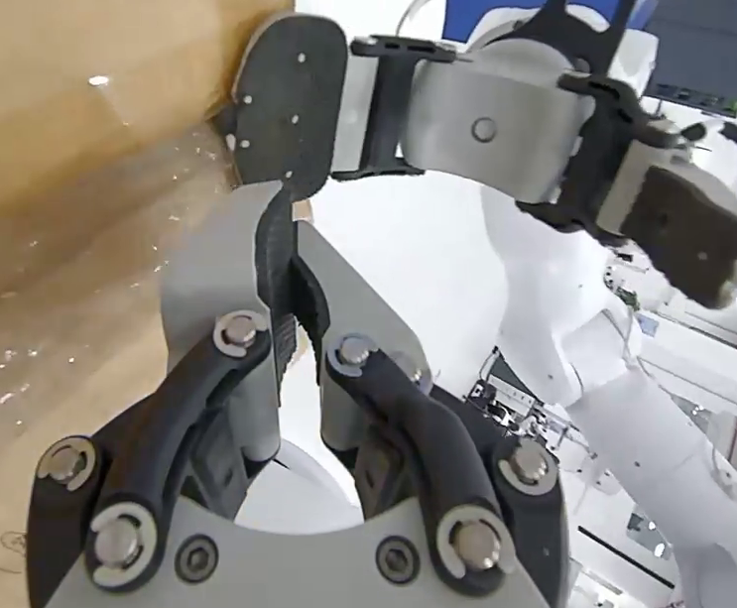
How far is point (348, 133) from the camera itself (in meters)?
0.155

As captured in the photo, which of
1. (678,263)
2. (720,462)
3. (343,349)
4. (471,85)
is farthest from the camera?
(720,462)

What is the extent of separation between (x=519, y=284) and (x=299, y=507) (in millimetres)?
302

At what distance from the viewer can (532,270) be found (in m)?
0.412

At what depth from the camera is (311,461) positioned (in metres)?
0.573

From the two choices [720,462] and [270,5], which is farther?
[720,462]

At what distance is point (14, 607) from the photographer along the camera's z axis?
0.450 ft

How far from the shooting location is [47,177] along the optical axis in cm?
9.6

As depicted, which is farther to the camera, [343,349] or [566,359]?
[566,359]

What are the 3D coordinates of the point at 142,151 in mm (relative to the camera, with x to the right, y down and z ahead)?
(-59, -39, 113)

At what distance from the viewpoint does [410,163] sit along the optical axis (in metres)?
0.177

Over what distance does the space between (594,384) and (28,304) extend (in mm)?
503

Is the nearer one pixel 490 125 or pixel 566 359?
pixel 490 125

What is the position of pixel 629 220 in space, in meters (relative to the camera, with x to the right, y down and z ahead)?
(0.070, -0.023, 0.136)

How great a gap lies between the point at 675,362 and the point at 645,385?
6.691 metres

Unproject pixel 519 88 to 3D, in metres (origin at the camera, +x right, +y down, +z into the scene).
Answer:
(0.049, -0.069, 0.151)

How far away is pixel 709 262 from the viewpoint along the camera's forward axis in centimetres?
11.1

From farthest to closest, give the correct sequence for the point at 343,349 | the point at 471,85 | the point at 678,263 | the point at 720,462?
the point at 720,462, the point at 471,85, the point at 678,263, the point at 343,349

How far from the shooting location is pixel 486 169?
0.554 ft

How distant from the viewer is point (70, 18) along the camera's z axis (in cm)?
8.4

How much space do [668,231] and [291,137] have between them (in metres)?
0.103

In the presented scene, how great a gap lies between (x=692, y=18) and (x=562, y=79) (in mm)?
6265
